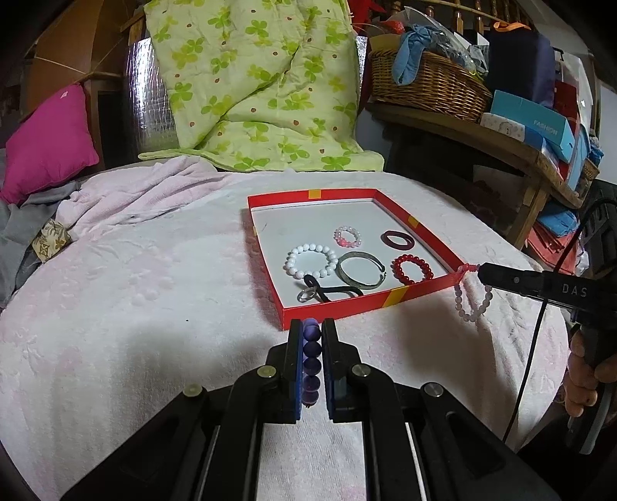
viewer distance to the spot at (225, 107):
26.0 inches.
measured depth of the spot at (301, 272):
10.7 inches.
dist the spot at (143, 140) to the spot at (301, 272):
37.8 inches.
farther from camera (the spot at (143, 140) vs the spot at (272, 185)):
The spot at (143, 140).
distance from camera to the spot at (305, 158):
28.1 inches.
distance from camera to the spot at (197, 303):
9.6 inches.
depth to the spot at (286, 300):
9.7 inches.
